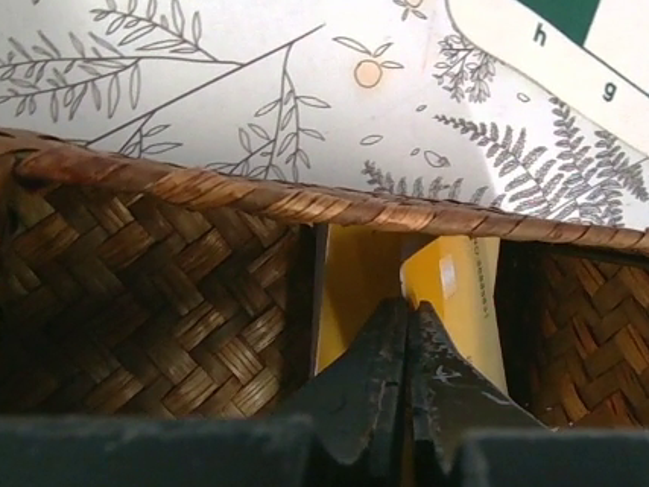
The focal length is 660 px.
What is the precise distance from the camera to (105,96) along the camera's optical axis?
165 mm

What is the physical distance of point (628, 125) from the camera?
227 millimetres

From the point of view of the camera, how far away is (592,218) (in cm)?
22.5

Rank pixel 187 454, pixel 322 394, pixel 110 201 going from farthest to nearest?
pixel 110 201
pixel 322 394
pixel 187 454

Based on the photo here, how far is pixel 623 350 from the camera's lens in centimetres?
16.8

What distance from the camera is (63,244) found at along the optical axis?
0.532 feet

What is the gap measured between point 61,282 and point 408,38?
11.4 cm

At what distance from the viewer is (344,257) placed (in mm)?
167

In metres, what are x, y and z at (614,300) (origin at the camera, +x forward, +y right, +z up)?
(0.171, 0.080, -0.016)

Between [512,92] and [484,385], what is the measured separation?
0.459ft

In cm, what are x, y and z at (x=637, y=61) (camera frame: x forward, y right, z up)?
(22.5, 11.5, 6.7)

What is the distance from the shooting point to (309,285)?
184 millimetres

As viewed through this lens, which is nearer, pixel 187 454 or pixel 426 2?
pixel 187 454

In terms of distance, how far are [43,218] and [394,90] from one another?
99 mm

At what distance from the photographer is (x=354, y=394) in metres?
0.090

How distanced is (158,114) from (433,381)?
0.353ft

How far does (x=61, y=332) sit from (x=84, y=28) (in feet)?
0.237

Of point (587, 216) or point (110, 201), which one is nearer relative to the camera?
point (110, 201)

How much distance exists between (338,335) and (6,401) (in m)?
0.078

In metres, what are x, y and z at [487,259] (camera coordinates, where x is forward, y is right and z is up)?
(0.179, 0.046, -0.004)

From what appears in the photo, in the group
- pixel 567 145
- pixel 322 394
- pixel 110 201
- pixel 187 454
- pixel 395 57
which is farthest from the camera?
pixel 567 145

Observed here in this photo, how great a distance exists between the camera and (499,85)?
20.5 cm

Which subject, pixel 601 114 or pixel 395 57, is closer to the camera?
pixel 395 57
